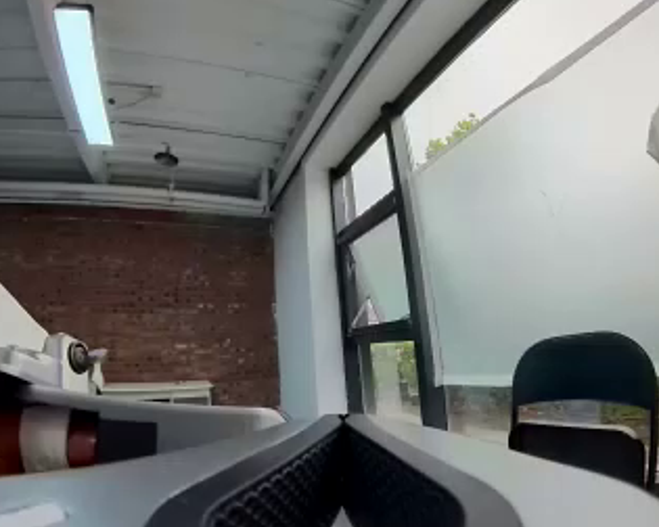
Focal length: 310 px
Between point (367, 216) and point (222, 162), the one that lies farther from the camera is point (222, 162).
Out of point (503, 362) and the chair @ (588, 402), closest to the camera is the chair @ (588, 402).
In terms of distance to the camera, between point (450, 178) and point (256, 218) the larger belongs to point (256, 218).
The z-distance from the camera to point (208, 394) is 2.40 metres.
